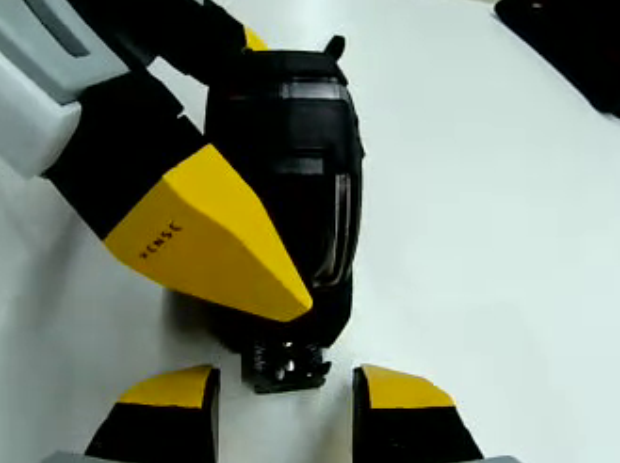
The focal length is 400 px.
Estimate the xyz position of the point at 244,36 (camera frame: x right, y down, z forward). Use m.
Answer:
(-0.027, -0.080, 0.148)

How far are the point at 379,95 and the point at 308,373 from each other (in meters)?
0.203

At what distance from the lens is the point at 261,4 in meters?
0.368

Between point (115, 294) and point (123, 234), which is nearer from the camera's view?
point (123, 234)

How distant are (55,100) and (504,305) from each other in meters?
0.184

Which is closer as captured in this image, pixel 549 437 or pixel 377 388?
pixel 377 388

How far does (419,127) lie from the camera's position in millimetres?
246

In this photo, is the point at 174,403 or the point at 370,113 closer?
the point at 174,403

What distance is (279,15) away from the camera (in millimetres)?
349

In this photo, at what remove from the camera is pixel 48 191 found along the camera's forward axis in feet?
0.607

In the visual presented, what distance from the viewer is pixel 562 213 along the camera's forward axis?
20.8 cm

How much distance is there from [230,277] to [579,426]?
162 mm

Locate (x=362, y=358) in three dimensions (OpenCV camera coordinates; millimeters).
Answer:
(21, 50, 150)

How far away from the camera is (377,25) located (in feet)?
1.143

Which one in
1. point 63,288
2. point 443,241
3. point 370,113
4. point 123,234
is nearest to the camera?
point 123,234

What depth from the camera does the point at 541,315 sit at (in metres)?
0.165

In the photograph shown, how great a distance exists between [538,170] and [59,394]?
28.6 centimetres

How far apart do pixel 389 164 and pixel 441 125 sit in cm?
6.2

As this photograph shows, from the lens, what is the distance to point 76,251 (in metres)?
0.165

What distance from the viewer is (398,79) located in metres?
0.282

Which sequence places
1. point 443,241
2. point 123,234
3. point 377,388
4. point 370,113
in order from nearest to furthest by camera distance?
point 123,234 < point 377,388 < point 443,241 < point 370,113

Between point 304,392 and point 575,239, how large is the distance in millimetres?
173

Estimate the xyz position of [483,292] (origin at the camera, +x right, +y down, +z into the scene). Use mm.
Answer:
(80, 30, 172)
